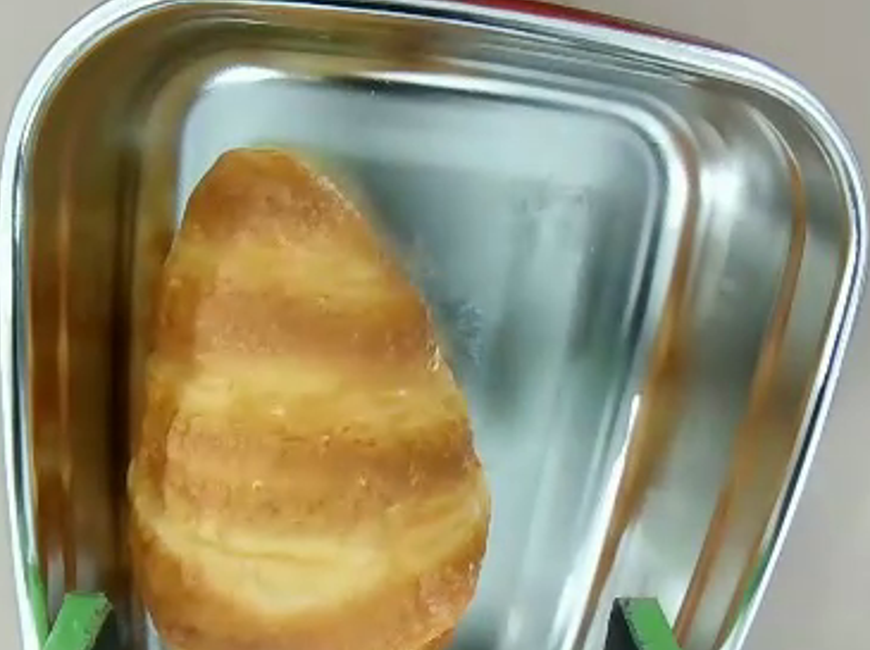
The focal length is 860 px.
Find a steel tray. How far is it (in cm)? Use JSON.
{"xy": [778, 344], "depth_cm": 13.4}
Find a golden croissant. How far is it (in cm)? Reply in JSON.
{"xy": [303, 498], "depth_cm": 13.9}
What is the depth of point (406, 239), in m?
0.166
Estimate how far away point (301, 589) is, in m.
0.142
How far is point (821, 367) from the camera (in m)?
0.122
